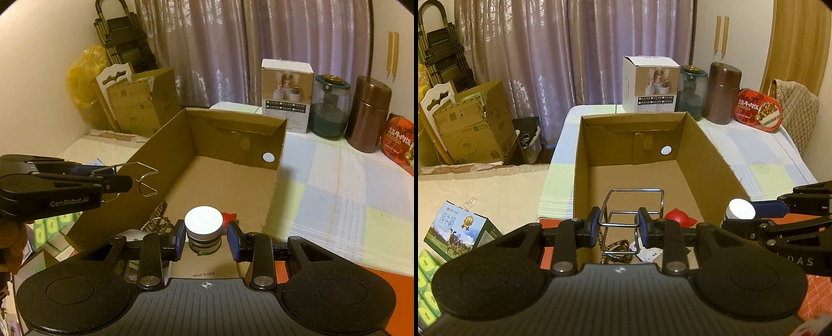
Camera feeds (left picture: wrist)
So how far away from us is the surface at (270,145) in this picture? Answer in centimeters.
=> 36.2 centimeters
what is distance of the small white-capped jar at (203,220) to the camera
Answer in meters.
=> 0.137 meters
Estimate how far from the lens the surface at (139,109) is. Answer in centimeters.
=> 107.4 centimeters
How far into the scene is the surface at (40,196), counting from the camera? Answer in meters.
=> 0.083 meters
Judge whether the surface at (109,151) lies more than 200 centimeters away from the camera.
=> no
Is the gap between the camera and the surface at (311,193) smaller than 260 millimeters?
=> no
